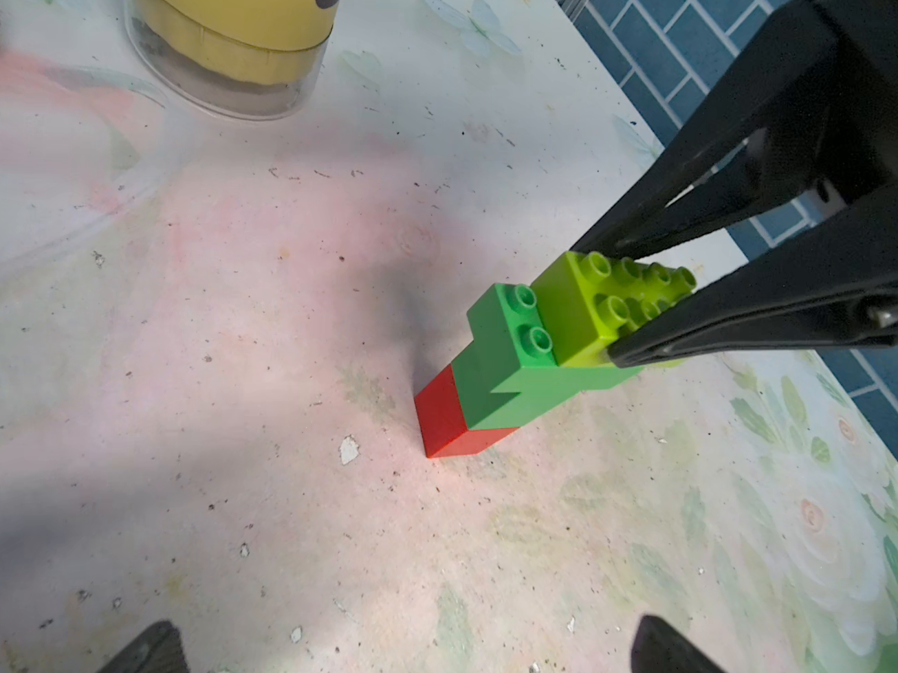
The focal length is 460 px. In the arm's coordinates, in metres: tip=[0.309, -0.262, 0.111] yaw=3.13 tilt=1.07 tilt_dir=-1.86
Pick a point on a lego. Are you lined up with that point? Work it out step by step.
Lego: pixel (601, 296)
Spot straight below the gripper: (289, 638)
Offset right in the image ~ 0.060 m
Offset up in the image ~ 0.086 m
Image right, in the arm's axes = (cos(yaw), sin(yaw)) = (cos(3.13), sin(3.13)) = (-1.000, 0.012)
Image up, in the arm's axes = (-sin(yaw), cos(yaw)) = (-0.012, -1.000)
Move = offset right * image right + offset up * image up = 0.060 * (-1.000, 0.012) + 0.086 * (-0.012, -1.000) = (-0.061, -0.085) m
New position = tip + move = (0.309, -0.262) + (-0.061, -0.085) = (0.248, -0.347) m
Length of the move = sqrt((-0.061)**2 + (-0.085)**2) = 0.105 m
Lined up (within 0.02 m)? 0.105 >= 0.02, so no
